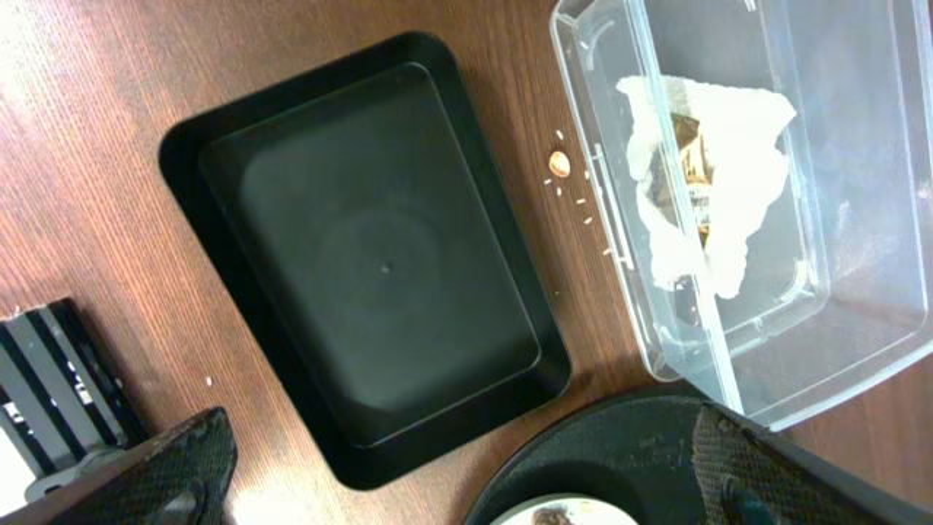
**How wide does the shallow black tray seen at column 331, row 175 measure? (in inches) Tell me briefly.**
Measured across, the shallow black tray seen at column 331, row 175 comes to 7.8 inches.

